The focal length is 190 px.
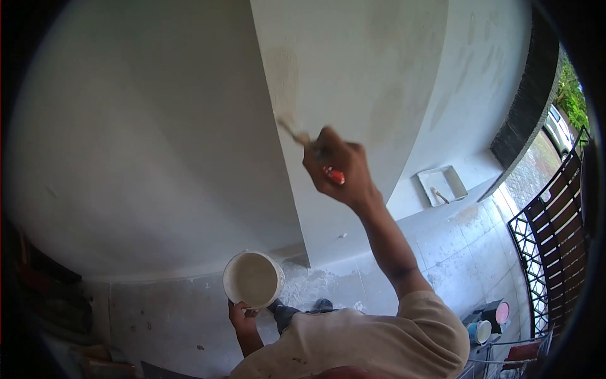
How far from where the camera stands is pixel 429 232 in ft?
5.093

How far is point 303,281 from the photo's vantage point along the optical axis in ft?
4.802

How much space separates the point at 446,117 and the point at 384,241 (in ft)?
3.195

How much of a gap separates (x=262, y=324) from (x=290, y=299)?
1.051 ft

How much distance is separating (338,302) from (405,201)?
0.928 meters

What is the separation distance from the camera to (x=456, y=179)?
1101 millimetres

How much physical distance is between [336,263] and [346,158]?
1.492 meters

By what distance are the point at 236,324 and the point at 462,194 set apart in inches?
60.47

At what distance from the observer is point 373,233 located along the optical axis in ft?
0.978

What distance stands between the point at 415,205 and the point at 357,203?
109.6cm

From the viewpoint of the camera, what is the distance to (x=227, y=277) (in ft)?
1.821

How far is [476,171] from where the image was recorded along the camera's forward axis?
1254 mm

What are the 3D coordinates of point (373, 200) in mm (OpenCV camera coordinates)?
(106, 16, 266)

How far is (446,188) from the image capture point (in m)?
1.103

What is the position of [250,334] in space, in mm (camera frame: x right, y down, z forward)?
(-130, 379, 390)

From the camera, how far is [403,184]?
1242 millimetres

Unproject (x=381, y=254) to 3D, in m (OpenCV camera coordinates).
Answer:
(0.150, 0.120, 0.323)

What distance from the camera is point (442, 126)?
2.814 ft
